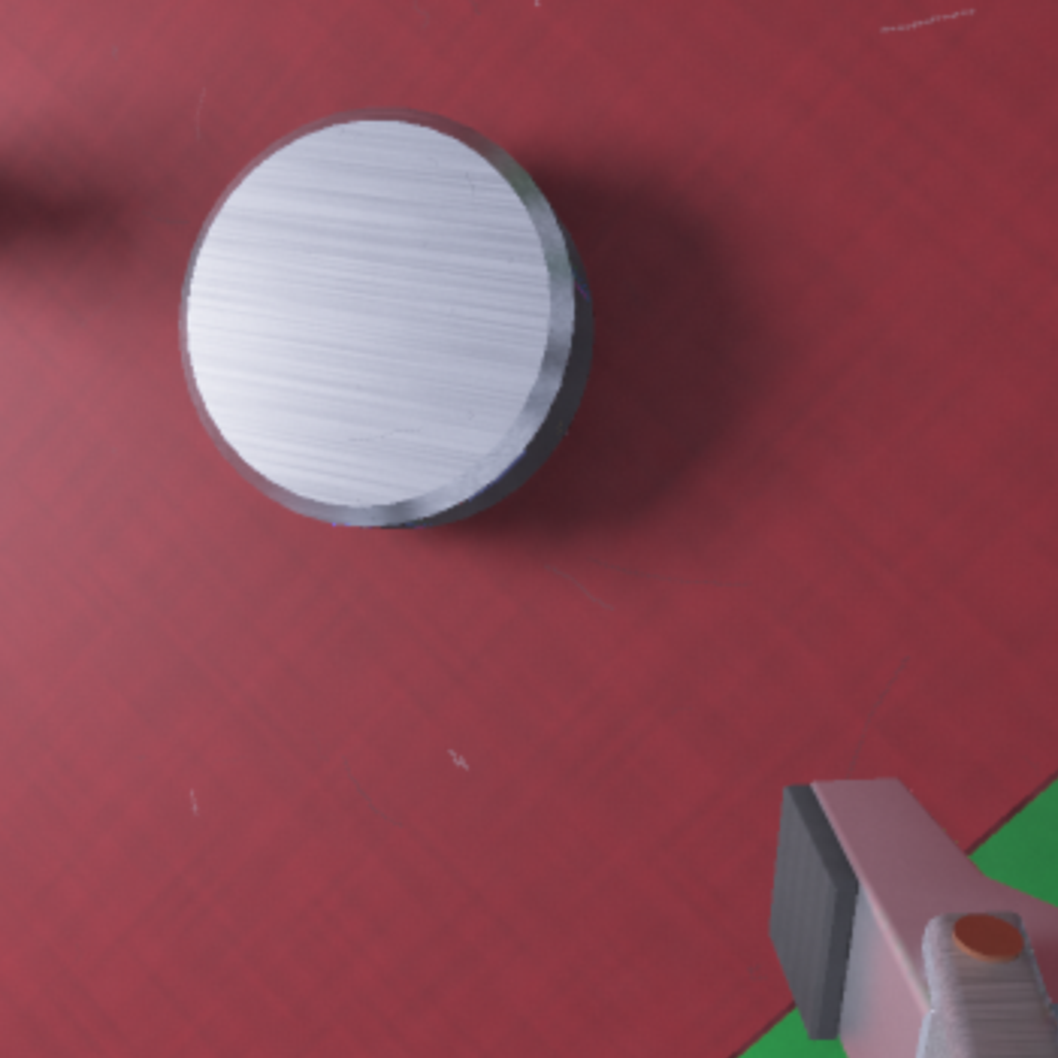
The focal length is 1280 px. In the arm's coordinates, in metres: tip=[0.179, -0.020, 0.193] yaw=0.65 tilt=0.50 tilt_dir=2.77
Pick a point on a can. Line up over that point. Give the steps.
Can: pixel (385, 321)
Going straight down, the gripper lands at: (601, 683)
Gap right in the image: about -0.036 m
Gap up in the image: about 0.076 m
Image right, in the arm's axes = (cos(yaw), sin(yaw)) = (cos(0.65), sin(0.65)) = (0.796, 0.605)
Image up, in the arm's axes = (-sin(yaw), cos(yaw)) = (-0.605, 0.796)
Move = gap right * image right + gap up * image up = -0.036 * (0.796, 0.605) + 0.076 * (-0.605, 0.796) = (-0.075, 0.039) m
Goal = tip + move = (0.179, -0.020) + (-0.075, 0.039) = (0.104, 0.019) m
Distance to move = sqrt((-0.075)^2 + 0.039^2) = 0.085 m
Lined up to begin with (within 0.02 m)? 0.085 >= 0.02, so no
